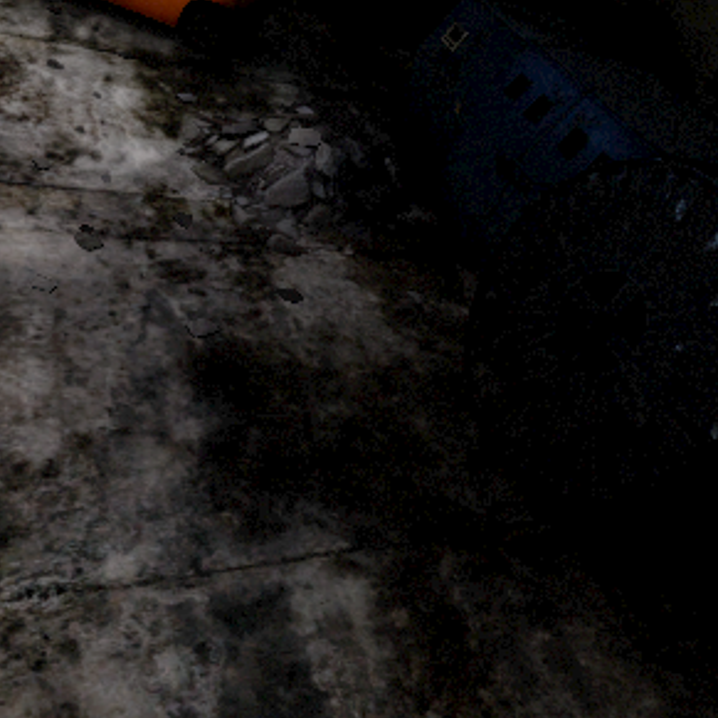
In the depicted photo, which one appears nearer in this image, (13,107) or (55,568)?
(55,568)

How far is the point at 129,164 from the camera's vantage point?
21.7ft

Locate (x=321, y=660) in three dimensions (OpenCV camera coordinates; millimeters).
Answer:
(-146, 1332, 4061)

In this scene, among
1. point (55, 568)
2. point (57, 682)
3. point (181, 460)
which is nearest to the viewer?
point (57, 682)

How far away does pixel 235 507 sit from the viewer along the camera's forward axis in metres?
4.52

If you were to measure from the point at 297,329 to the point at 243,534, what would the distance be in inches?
67.5

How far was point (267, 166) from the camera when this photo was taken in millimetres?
6928

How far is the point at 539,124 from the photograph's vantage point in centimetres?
644

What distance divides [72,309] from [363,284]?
218cm

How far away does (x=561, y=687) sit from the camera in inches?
170

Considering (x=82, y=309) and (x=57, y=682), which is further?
(x=82, y=309)

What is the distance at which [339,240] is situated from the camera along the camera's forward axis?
265 inches

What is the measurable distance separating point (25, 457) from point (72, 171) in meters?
2.81

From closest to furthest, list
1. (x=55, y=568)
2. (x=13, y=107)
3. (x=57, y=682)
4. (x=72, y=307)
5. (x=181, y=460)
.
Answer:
(x=57, y=682) < (x=55, y=568) < (x=181, y=460) < (x=72, y=307) < (x=13, y=107)

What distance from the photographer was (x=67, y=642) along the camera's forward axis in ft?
12.4

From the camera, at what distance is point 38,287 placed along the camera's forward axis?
5233 millimetres

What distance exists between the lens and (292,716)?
384cm

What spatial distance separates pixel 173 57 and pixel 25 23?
1.47 meters

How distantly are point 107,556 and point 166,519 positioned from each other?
333 millimetres

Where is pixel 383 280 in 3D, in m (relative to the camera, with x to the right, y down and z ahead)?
(0.21, -0.69, 6.50)

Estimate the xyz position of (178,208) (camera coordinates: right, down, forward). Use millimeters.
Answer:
(-1426, -1244, 6364)

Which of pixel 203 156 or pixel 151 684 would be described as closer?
pixel 151 684

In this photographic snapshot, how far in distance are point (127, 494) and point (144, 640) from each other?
2.51 ft
